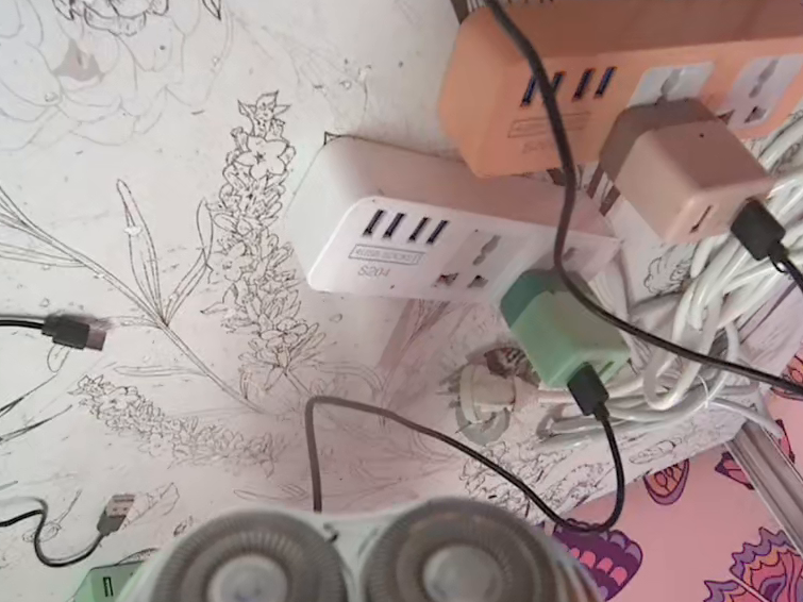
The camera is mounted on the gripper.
Input: need width of the white power strip near 396,223
A: 9.7 centimetres B: 5.8 centimetres C: 3.4 centimetres
Output: B
Input: Distance of the green adapter near 566,338 from the lens?
A: 17.7 centimetres B: 53.1 centimetres C: 30.7 centimetres
Output: C
Input: At what distance from the camera does the white power strip near 396,223 appear?
A: 58.5 centimetres B: 27.1 centimetres
Output: B
